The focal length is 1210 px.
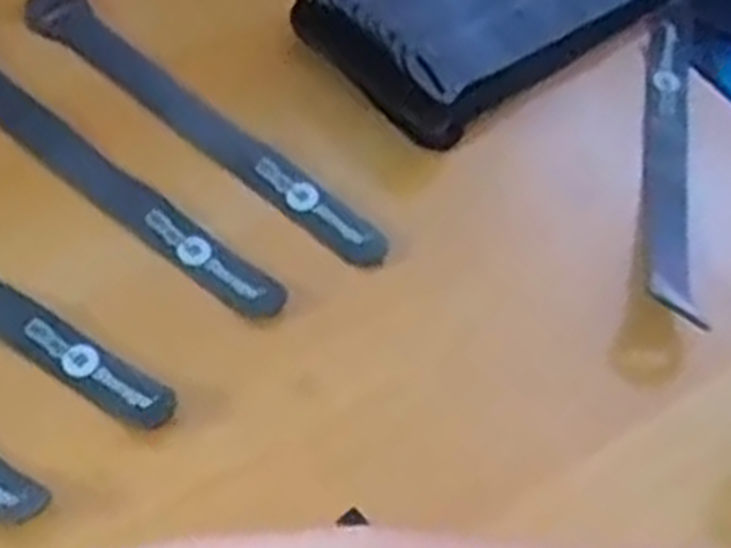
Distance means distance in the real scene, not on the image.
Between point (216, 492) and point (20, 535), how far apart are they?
68 mm

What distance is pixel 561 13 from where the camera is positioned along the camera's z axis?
600 mm

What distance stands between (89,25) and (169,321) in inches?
6.78

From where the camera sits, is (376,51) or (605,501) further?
(376,51)

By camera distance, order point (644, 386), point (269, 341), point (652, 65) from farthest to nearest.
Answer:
1. point (652, 65)
2. point (644, 386)
3. point (269, 341)

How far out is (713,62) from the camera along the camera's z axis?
0.804 m

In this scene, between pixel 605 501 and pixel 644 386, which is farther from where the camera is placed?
pixel 644 386

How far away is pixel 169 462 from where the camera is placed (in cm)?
42.6

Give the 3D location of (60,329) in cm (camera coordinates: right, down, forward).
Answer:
(-11.5, 2.1, 45.1)

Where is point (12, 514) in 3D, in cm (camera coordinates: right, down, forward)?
(-11.9, 8.1, 40.1)

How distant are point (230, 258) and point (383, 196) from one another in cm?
8.1

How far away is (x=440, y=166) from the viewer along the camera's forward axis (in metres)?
0.541

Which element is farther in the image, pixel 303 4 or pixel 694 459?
pixel 303 4

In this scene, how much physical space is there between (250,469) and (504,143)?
206 millimetres

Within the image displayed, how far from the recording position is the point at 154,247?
1.593 feet

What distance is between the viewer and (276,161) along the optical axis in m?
0.517

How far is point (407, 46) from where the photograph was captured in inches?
21.11

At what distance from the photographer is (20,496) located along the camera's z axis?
0.405 metres

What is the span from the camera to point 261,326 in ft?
1.532

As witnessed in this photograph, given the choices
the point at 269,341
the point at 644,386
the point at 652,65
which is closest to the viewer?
the point at 269,341

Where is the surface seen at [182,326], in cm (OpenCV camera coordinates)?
(-7.0, 2.0, 46.1)

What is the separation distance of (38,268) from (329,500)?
14.8cm

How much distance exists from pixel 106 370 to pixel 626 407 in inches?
8.53
